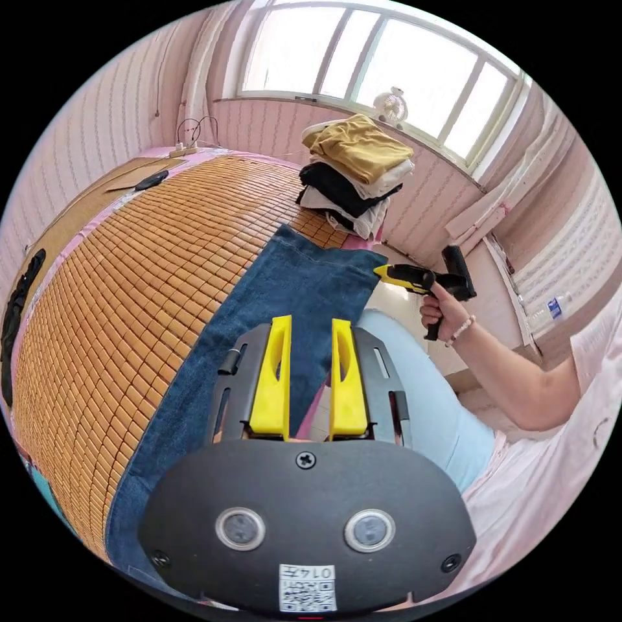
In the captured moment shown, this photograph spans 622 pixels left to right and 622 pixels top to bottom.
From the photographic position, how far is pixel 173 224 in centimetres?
45.8

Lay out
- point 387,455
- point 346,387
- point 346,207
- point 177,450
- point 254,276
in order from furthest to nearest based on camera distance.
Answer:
point 346,207 > point 254,276 > point 177,450 > point 346,387 > point 387,455

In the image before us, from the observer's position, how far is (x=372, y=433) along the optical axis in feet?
0.19

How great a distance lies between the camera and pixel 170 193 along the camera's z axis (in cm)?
53.4

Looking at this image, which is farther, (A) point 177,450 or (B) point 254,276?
(B) point 254,276

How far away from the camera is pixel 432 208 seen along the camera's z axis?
123.5 centimetres

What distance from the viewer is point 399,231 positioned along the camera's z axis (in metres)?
1.55

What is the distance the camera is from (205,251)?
43.4 cm

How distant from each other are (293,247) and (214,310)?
0.894 feet

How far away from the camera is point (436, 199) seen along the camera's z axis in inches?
45.67

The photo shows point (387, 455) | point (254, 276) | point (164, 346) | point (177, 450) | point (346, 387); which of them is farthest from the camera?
point (254, 276)

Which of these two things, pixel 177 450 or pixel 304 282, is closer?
pixel 177 450

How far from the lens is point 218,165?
726mm

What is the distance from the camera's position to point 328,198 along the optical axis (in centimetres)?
56.1

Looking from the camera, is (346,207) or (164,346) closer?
(164,346)

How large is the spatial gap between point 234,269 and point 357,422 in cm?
45.3

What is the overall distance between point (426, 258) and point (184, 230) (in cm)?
203.9

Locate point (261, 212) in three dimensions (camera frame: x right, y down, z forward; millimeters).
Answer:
(-179, -366, 563)

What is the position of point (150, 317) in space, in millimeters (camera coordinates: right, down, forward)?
(-368, -1, 317)

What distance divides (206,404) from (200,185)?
871mm

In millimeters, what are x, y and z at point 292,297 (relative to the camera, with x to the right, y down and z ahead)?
(-46, -46, 417)

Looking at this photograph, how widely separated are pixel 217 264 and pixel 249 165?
79.6 centimetres

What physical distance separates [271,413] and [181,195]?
899 millimetres
